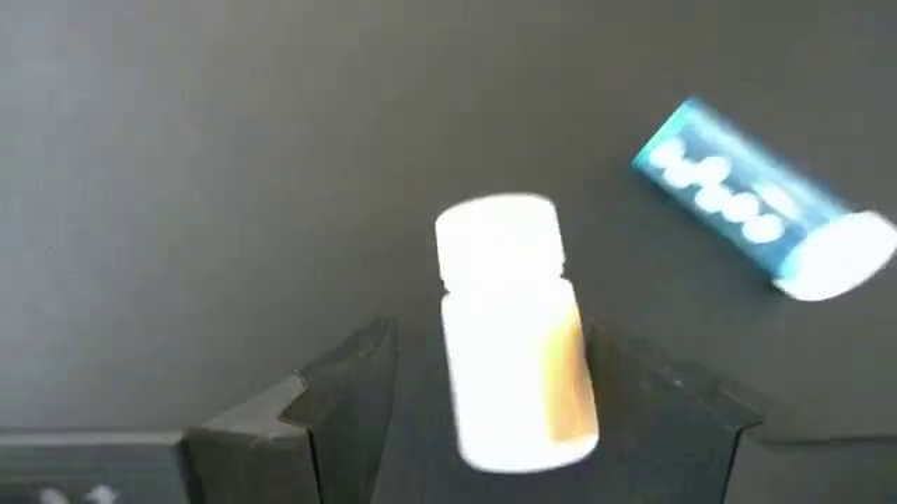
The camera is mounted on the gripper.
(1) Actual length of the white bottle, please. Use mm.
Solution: About 64 mm.
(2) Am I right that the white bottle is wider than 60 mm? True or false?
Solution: False.
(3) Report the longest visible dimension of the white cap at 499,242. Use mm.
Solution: About 31 mm.
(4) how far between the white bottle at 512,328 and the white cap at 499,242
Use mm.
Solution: About 21 mm.
